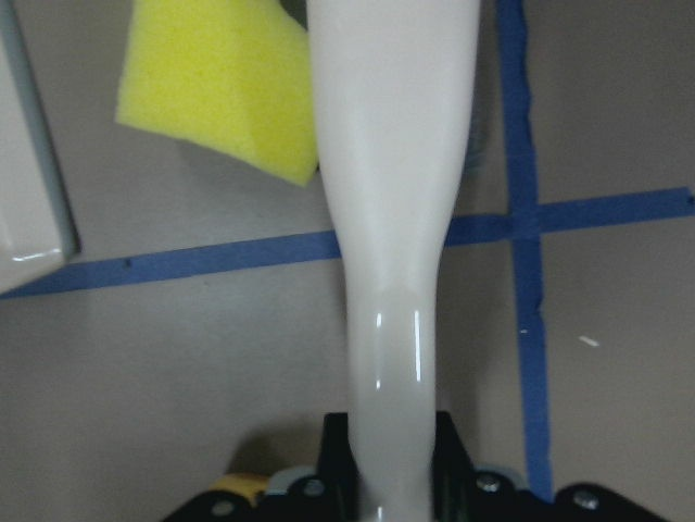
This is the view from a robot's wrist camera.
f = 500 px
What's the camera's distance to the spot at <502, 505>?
10.5 cm
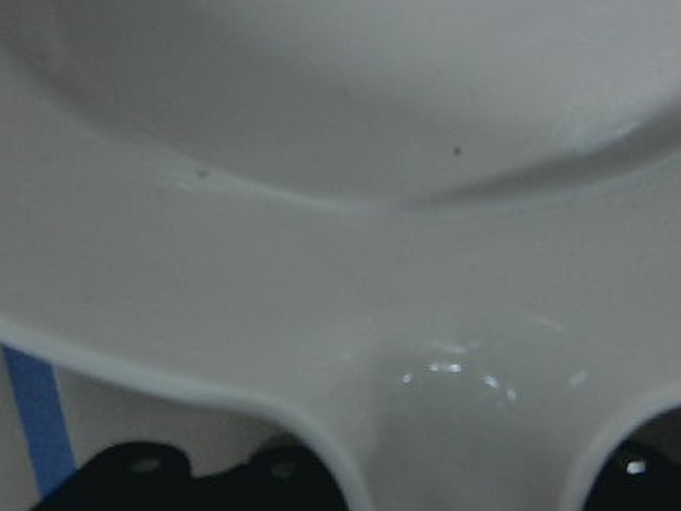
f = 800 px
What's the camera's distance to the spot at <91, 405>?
17.4 cm
